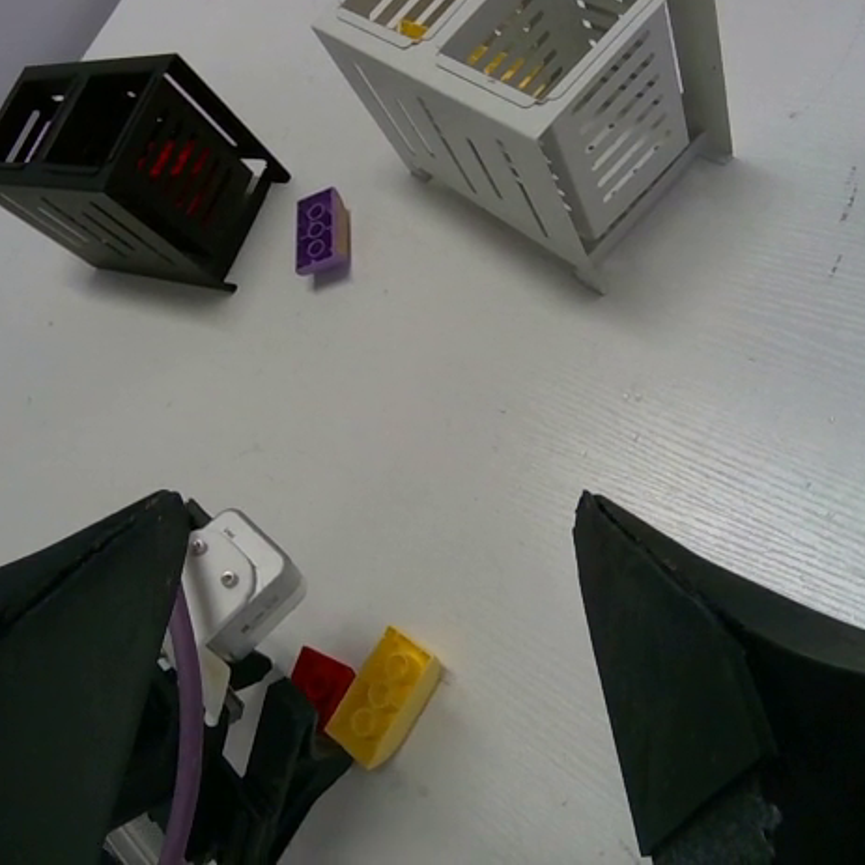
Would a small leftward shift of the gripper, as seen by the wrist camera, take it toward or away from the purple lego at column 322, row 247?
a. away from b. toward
b
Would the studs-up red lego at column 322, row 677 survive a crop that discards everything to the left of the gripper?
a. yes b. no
b
